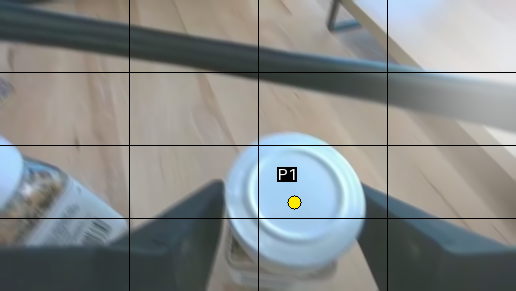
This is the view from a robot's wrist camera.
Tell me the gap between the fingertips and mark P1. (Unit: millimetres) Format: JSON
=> {"result_mm": 29}
